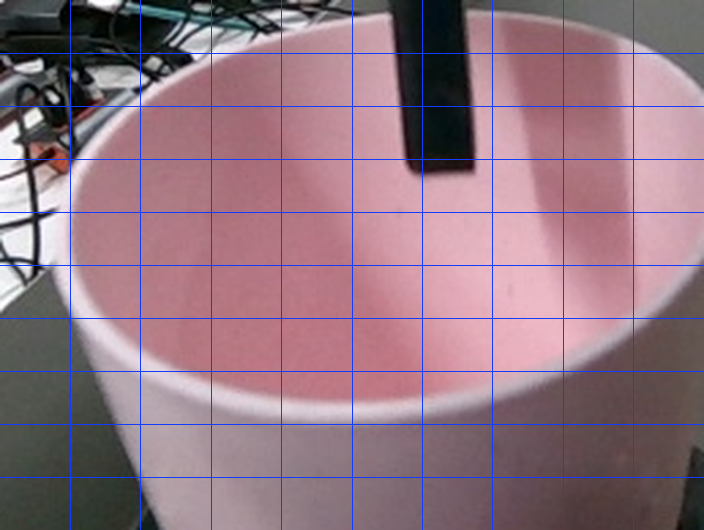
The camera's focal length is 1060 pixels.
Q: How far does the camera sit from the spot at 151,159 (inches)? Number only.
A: 4.8
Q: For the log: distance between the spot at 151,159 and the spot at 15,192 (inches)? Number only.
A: 33.2
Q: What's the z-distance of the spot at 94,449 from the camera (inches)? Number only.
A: 28.1
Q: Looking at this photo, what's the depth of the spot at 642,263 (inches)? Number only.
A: 5.2
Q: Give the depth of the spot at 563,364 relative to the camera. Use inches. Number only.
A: 3.3
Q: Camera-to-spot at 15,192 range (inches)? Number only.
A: 36.4
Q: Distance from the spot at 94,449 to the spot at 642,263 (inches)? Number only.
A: 24.6
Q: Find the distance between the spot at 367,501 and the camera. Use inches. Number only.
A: 3.4
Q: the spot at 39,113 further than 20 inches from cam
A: Yes.
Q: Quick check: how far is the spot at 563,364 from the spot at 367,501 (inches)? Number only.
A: 0.7
